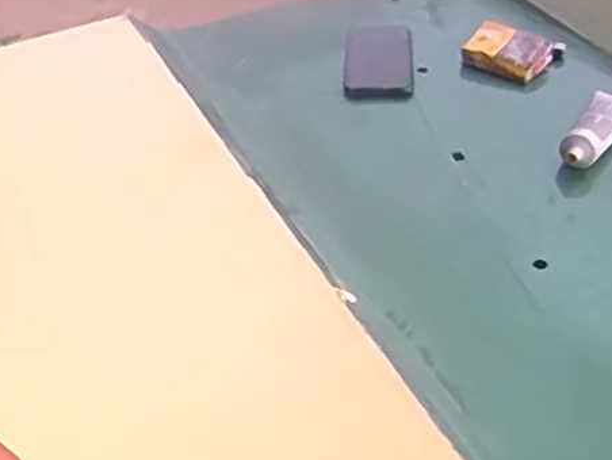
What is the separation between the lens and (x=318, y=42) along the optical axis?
99.9 centimetres

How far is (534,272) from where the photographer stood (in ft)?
2.201

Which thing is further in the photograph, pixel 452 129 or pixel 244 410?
pixel 452 129

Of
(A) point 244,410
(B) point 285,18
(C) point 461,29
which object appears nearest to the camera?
(A) point 244,410

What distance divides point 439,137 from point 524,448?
343 millimetres

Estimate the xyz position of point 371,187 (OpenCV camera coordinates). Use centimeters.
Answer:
(6.2, -4.0, 78.7)

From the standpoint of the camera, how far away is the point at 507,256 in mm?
686

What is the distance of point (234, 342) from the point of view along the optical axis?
64.4 cm

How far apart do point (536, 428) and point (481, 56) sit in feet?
1.514

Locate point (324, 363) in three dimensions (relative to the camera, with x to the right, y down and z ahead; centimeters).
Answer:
(1.3, 9.8, 61.2)

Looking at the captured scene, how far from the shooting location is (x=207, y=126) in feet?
2.687

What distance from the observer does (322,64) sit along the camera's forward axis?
3.088 feet

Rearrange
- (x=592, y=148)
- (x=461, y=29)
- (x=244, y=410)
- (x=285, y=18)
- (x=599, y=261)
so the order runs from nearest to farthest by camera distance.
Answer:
(x=244, y=410) < (x=599, y=261) < (x=592, y=148) < (x=461, y=29) < (x=285, y=18)

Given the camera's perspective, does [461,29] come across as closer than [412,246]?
No

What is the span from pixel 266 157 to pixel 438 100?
0.649ft

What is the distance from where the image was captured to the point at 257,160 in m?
0.834

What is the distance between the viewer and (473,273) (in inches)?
27.34

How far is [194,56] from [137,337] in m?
0.431

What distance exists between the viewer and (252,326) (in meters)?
0.649

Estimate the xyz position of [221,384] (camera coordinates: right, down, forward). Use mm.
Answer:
(-63, 117, 629)

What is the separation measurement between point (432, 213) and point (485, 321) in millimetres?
123

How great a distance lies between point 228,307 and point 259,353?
49 mm
